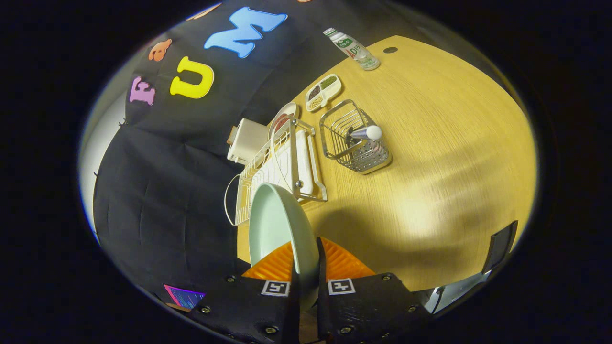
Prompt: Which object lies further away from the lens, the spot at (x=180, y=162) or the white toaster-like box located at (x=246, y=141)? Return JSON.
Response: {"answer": "spot at (x=180, y=162)"}

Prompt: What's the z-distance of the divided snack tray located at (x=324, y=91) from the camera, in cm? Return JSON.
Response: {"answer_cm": 44.3}

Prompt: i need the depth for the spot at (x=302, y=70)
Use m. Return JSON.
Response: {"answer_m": 0.571}

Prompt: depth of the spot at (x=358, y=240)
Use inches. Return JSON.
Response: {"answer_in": 10.0}

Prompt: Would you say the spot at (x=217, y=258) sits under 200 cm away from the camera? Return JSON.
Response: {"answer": true}

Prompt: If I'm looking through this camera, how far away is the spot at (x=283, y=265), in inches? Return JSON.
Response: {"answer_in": 3.6}

